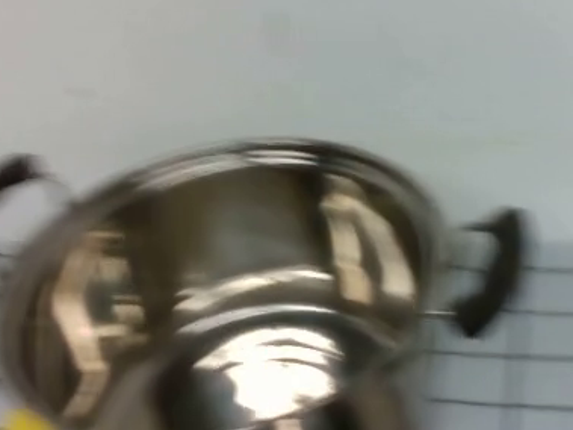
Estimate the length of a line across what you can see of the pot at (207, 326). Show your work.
Physical size ≈ 21.8 cm
Opposite edges: (15, 259), (405, 408)
Size in the image = √((405 − 15)² + (408 − 259)²) = 417 px
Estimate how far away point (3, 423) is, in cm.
57.4
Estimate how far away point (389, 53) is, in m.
0.57
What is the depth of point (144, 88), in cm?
61.8
